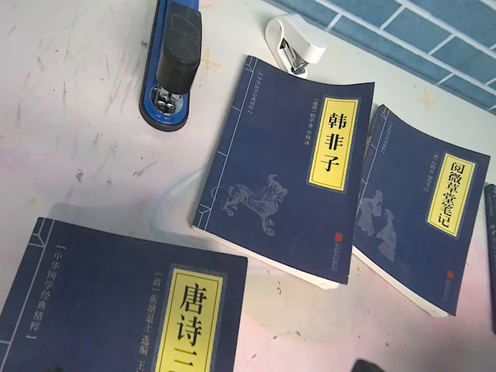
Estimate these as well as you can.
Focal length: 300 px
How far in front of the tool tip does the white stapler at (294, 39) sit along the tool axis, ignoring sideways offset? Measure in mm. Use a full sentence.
The approach-axis offset between the TCP and the white stapler at (294, 39) is 267 millimetres.
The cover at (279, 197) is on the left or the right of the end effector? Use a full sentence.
The cover at (279, 197) is positioned to the gripper's right.
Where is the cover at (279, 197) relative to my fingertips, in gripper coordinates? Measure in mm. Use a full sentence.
In the gripper frame, the offset from the fingertips to the cover at (279, 197) is 59 millimetres to the right, 25 millimetres down and 164 millimetres forward.
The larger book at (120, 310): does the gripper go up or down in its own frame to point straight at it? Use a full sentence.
To aim directly at the larger book at (120, 310), the end effector must shift, in its own frame, down.
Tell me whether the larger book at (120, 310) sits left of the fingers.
Yes.
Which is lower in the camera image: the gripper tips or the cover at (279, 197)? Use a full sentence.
The gripper tips are lower in the camera image.
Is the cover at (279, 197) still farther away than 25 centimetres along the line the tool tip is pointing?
No.
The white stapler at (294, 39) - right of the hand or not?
Yes.
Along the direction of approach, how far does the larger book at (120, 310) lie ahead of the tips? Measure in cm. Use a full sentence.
Along the tool axis, the larger book at (120, 310) sits beyond the tool tip by 6.5 centimetres.
